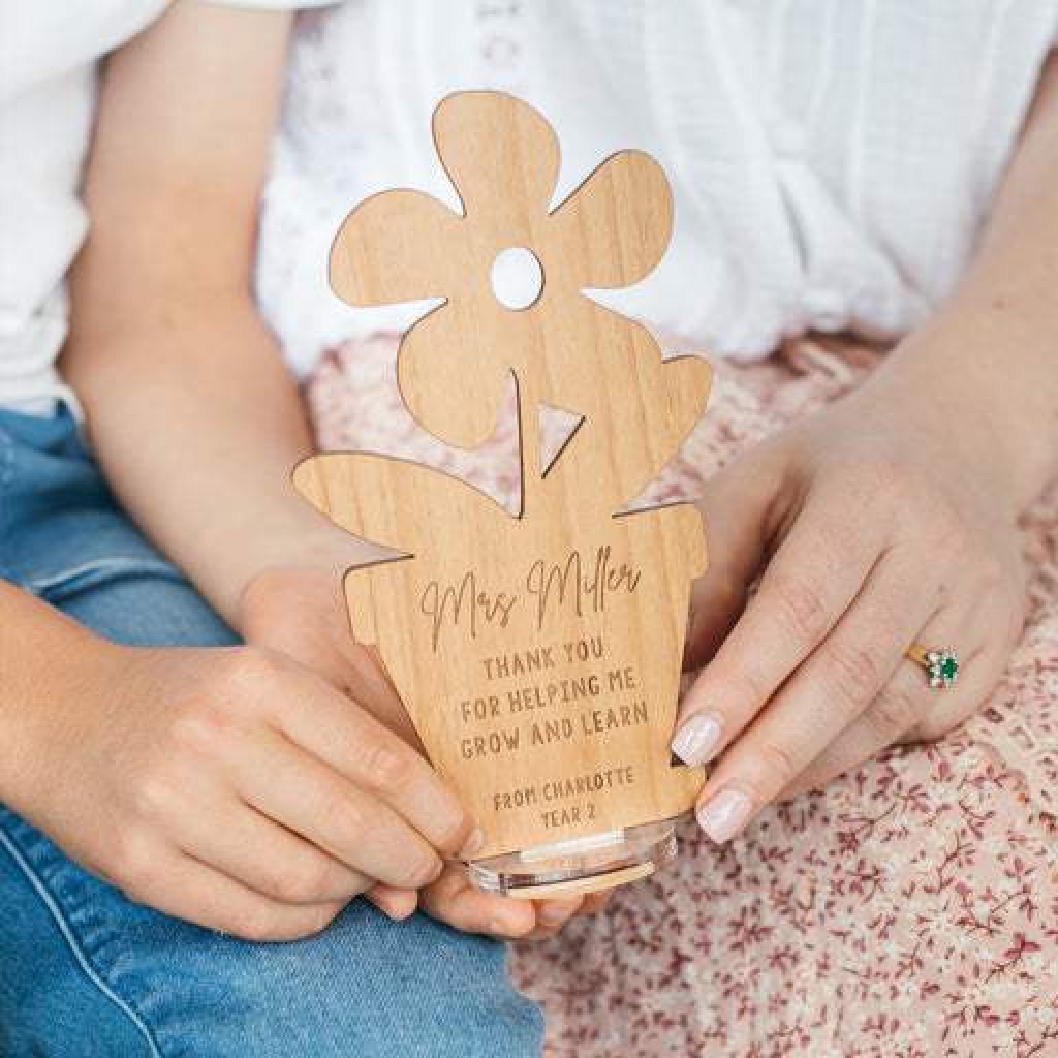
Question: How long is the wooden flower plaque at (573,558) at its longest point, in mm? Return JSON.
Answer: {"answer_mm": 193}

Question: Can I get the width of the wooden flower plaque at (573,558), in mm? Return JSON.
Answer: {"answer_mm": 90}

